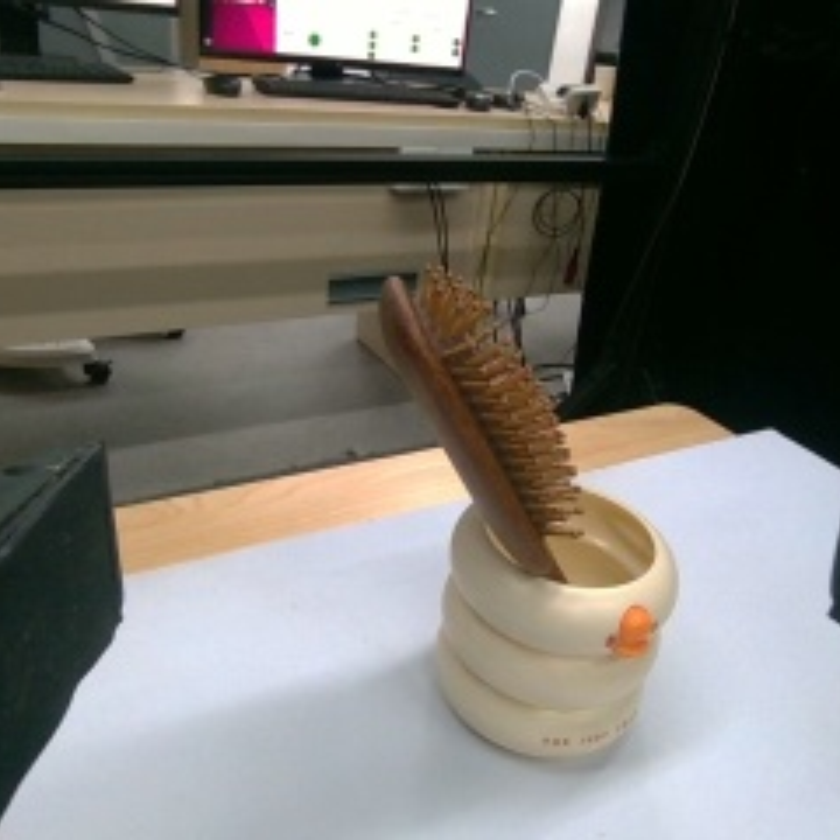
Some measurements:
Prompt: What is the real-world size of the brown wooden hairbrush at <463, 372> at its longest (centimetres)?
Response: ~10.7 cm

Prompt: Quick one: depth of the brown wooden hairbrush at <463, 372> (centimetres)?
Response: ~26.2 cm

